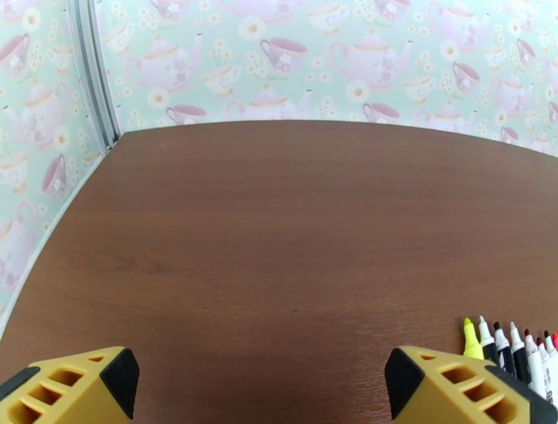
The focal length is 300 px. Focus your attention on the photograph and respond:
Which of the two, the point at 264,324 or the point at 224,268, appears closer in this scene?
the point at 264,324

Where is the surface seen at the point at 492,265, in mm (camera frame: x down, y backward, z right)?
(41, -205, 209)

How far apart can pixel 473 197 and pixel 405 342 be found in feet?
0.707

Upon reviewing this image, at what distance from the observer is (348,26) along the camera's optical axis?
339 millimetres

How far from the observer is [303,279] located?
212 millimetres

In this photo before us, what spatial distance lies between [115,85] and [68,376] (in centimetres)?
46.3

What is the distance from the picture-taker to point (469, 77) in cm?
36.2

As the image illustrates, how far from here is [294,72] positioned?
1.293ft

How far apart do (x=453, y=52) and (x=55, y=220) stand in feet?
2.163

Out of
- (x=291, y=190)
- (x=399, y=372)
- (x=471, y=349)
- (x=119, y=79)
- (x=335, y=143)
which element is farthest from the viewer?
(x=119, y=79)

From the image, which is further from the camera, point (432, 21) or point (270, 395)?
point (432, 21)

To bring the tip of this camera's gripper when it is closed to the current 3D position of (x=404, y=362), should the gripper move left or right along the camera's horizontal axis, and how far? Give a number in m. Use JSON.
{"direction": "right", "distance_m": 0.045}

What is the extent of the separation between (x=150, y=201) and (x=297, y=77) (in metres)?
0.279

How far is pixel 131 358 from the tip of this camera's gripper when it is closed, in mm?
52

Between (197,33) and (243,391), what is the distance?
0.429 meters

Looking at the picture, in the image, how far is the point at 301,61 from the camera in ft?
1.251

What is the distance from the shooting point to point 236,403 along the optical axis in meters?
0.146

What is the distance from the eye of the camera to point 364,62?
0.376 m

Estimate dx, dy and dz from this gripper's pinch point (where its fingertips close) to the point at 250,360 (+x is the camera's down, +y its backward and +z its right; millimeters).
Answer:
(38, -77, -12)

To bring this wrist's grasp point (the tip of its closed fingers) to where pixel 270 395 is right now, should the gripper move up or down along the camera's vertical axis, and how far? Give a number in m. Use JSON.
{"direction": "down", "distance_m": 0.054}

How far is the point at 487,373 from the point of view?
57 millimetres

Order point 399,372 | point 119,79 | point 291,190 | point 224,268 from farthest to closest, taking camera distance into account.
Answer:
point 119,79
point 291,190
point 224,268
point 399,372

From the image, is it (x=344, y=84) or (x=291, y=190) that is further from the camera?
(x=344, y=84)

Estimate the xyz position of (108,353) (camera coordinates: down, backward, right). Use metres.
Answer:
(0.045, -0.082, -0.054)

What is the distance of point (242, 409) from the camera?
0.470 ft

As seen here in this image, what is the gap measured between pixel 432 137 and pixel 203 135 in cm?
34.3

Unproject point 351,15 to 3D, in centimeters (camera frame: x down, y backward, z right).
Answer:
(-29.5, -32.7, 12.4)
